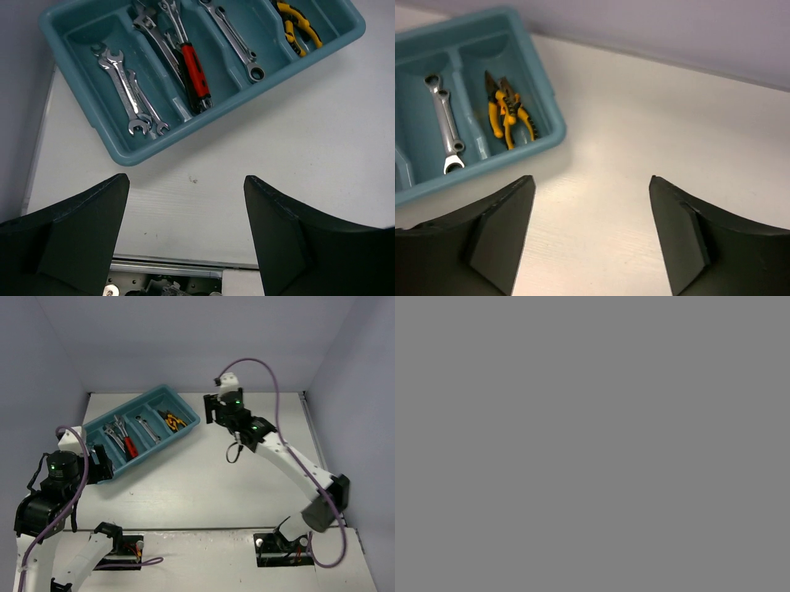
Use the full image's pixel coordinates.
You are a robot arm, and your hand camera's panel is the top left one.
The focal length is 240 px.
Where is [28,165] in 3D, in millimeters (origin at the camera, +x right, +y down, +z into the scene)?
(-300, 24, 430)

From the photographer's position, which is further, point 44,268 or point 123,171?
point 123,171

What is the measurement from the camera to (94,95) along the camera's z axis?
1.238 ft

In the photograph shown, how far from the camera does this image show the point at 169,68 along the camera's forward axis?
0.452m

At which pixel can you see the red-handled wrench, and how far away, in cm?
(195, 74), 43.7 cm

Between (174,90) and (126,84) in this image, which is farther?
(126,84)

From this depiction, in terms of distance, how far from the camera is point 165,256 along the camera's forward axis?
16.54 inches

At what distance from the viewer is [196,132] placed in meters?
0.464

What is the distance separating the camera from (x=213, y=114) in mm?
376

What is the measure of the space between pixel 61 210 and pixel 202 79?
1.301 feet

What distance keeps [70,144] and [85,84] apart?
5.20 inches

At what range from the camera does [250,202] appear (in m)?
0.135

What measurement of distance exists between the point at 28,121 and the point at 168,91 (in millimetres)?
266

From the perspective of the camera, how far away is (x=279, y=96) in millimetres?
492

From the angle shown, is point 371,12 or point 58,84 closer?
point 58,84

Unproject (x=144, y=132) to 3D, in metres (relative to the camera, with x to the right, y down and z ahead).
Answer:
(-0.092, -0.035, 0.440)

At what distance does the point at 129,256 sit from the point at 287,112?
0.405 m

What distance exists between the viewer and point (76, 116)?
0.452 meters
